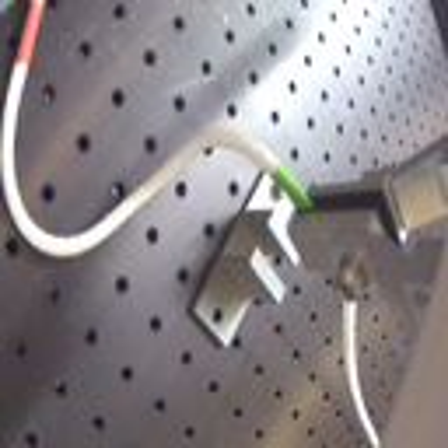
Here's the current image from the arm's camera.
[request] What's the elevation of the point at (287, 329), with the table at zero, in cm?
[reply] 0.0
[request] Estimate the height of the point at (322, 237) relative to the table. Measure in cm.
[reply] 9.0
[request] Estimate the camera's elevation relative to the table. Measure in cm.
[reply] 17.0
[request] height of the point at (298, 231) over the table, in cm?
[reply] 7.7
